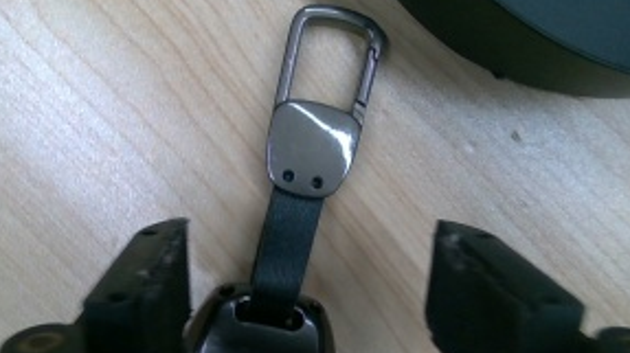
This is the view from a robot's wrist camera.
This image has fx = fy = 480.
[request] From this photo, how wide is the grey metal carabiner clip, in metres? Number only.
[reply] 0.021
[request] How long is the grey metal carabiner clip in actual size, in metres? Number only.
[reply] 0.043
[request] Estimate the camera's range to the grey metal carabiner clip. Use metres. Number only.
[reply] 0.107
